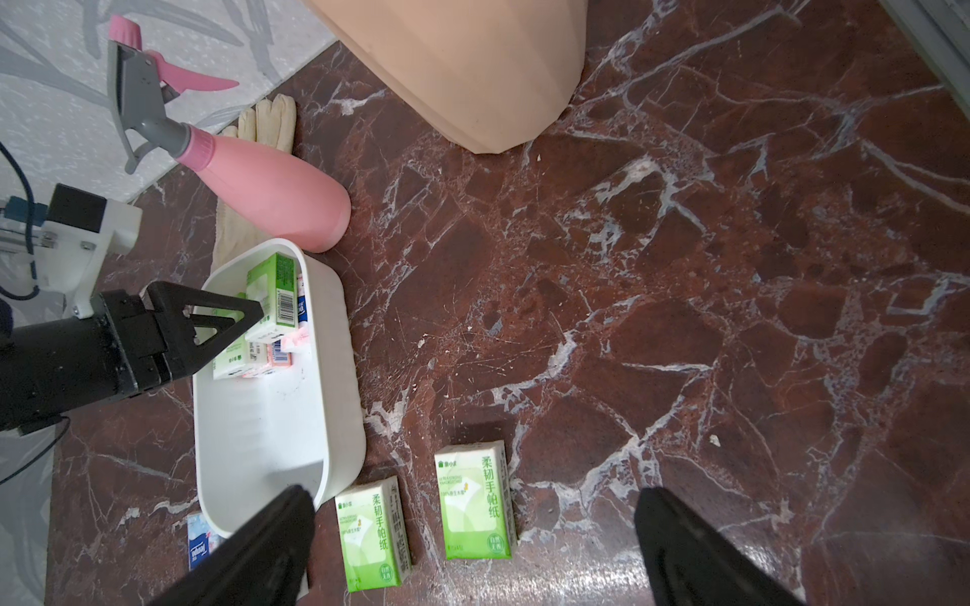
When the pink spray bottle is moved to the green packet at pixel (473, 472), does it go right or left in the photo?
right
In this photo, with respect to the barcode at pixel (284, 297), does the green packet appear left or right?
right
